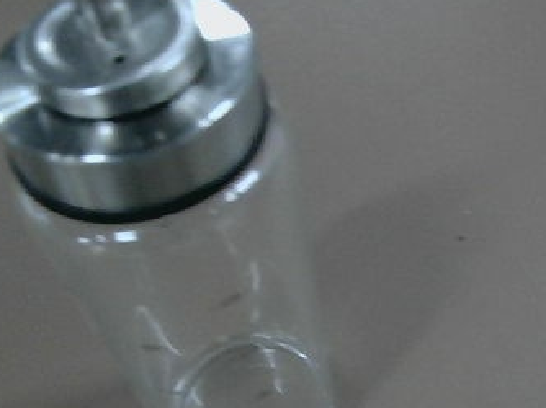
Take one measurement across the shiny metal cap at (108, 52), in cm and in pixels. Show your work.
Physical size ≈ 4.6 cm
Opposite edges: (19, 35), (261, 83)
Size in pixels = √((261 − 19)² + (83 − 35)²) = 247 px
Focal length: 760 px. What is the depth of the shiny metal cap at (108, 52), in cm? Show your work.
Distance = focal length × physical size / size in pixels = 760 × 4.6 / 247 = 14.2 cm
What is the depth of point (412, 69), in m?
0.372
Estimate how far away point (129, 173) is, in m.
0.142
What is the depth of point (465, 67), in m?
0.370
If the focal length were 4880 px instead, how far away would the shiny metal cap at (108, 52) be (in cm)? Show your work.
Distance = focal length × physical size / size in pixels = 4880 × 4.6 / 247 = 90.9 cm
